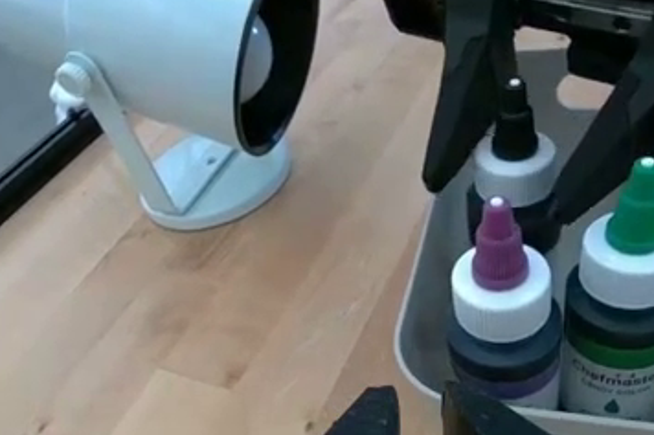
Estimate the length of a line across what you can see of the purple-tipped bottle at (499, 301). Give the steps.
Real size ~ 2.9 cm
Edges: (452, 299), (556, 304)
Apparent size = sqrt((556 - 452)**2 + (304 - 299)**2) = 104 px
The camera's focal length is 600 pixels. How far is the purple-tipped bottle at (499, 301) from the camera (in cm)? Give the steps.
Depth = focal length * real size / apparent size = 600 * 2.9 / 104 = 16.7 cm
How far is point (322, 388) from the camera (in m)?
0.275
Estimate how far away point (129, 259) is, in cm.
37.1
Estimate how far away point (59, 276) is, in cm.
37.4
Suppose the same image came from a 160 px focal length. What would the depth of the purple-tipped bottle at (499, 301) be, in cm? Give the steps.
Depth = focal length * real size / apparent size = 160 * 2.9 / 104 = 4.5 cm
